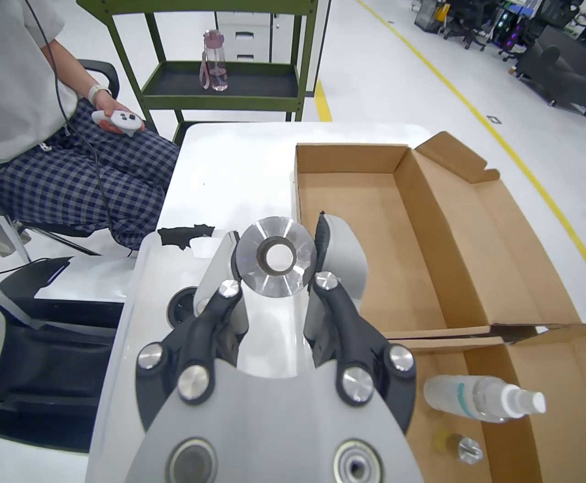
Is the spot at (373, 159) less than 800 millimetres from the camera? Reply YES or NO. YES
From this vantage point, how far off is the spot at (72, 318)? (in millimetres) 575 millimetres
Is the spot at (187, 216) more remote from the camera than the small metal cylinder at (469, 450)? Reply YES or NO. YES
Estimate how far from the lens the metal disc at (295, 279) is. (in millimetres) 104 millimetres
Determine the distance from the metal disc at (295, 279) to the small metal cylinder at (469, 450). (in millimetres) 278 millimetres
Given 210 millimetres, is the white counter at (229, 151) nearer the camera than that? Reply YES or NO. NO
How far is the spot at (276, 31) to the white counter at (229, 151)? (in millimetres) 1631 millimetres
